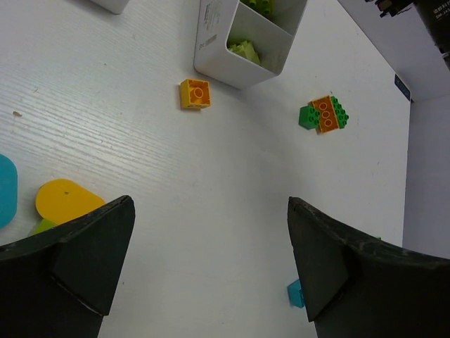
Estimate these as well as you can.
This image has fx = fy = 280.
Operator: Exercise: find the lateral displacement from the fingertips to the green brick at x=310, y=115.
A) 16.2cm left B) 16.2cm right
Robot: B)
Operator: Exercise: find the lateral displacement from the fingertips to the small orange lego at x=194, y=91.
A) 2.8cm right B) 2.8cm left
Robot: B)
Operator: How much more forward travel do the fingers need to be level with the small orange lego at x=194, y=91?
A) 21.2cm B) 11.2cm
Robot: A)
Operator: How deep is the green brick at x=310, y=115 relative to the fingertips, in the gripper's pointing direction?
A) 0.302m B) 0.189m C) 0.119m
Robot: A)
